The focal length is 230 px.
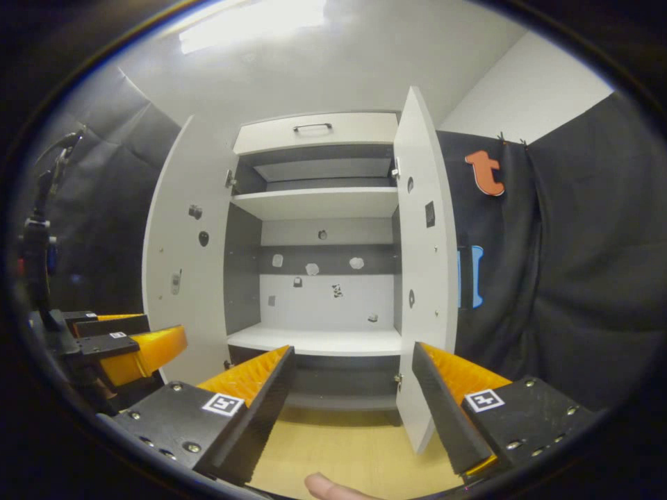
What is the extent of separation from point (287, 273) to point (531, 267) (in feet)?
3.604

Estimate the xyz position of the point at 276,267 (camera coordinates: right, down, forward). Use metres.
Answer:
(-0.221, 0.074, 0.852)

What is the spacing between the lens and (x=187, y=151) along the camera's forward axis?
368 mm

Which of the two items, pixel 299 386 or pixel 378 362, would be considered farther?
pixel 378 362

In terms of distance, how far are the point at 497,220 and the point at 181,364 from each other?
1268 millimetres

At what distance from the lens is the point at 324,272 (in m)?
0.831

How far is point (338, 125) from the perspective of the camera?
58.2 cm

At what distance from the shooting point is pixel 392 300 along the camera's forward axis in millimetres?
789

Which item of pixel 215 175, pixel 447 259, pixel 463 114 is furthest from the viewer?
pixel 463 114

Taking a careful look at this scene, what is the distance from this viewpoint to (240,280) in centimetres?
69.6

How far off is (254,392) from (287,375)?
1.69 inches

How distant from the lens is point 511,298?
769 mm

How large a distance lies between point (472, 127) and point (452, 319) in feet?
6.977

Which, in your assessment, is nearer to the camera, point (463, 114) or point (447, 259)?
point (447, 259)

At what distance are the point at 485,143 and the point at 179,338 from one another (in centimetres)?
141.1

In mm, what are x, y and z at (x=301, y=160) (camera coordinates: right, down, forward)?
(-108, -332, 674)

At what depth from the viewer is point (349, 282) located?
0.815m

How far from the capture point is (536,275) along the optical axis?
2.386ft

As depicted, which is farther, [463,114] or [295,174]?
[463,114]

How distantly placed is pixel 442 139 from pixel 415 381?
3.810 feet

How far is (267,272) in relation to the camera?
0.853 meters

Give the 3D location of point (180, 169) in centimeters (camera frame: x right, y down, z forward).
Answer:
(-32.4, -19.2, 36.1)

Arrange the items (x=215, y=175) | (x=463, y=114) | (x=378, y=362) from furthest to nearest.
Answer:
1. (x=463, y=114)
2. (x=378, y=362)
3. (x=215, y=175)
